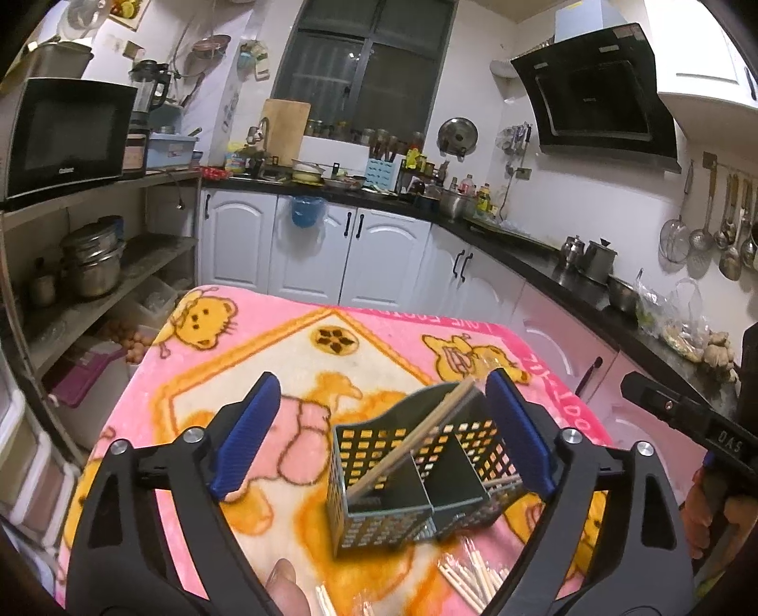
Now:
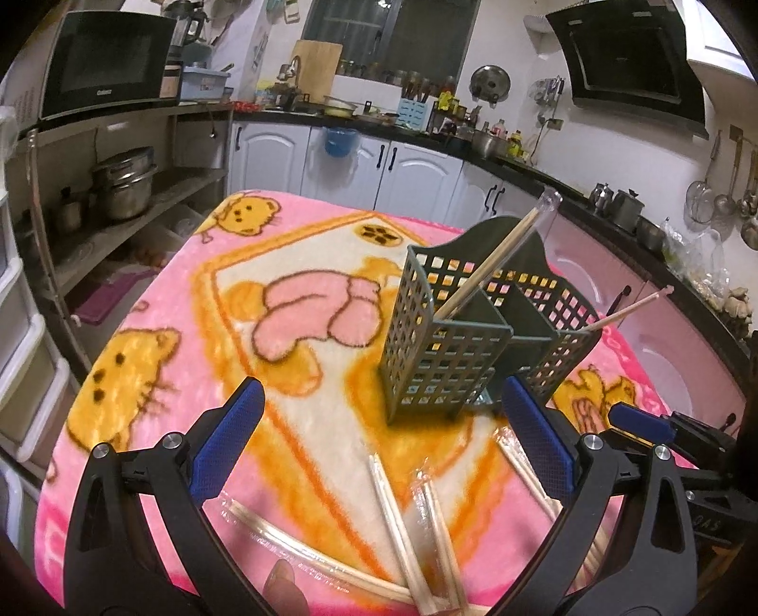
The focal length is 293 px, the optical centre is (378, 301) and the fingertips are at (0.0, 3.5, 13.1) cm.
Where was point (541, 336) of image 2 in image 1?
[469, 498]
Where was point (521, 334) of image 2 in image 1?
[448, 500]
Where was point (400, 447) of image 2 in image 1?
[344, 577]
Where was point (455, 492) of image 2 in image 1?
[394, 612]
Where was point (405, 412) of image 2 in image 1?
[347, 550]
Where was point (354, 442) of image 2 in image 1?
[303, 575]
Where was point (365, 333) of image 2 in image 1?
[313, 469]
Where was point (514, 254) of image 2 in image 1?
[449, 420]
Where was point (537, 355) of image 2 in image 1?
[470, 508]
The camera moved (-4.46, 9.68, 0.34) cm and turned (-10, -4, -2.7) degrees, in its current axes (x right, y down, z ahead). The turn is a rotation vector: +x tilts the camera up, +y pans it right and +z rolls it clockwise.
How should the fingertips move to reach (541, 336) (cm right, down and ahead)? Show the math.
In image 1: (469, 498)
Lens distortion: too large to triangulate
Estimated depth ≈ 20.5 cm
Right of the camera ≈ 12.9 cm
Down from the camera ≈ 2.8 cm
From the fingertips = (right, down, depth) − fingertips = (12.9, 2.8, 20.5) − (0.0, 3.5, 13.1) = (12.9, -0.7, 7.4) cm
Between the fingers? no
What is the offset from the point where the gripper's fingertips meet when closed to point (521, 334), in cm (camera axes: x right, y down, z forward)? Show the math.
In image 1: (448, 500)
Lens distortion: too large to triangulate
Estimated depth ≈ 22.8 cm
Right of the camera ≈ 12.2 cm
Down from the camera ≈ 2.8 cm
From the fingertips = (right, down, depth) − fingertips = (12.2, 2.8, 22.8) − (0.0, 3.5, 13.1) = (12.2, -0.7, 9.7) cm
Between the fingers? no
